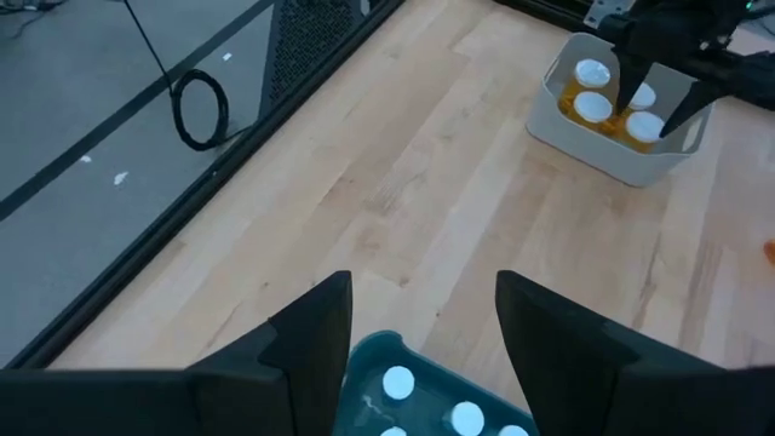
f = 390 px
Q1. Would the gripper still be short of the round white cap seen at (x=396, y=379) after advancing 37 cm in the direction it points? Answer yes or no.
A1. no

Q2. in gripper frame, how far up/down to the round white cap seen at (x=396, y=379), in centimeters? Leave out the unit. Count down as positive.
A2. 18.1

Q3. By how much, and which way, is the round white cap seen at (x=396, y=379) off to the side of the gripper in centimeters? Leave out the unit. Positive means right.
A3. -0.6

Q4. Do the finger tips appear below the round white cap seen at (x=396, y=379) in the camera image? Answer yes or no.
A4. no

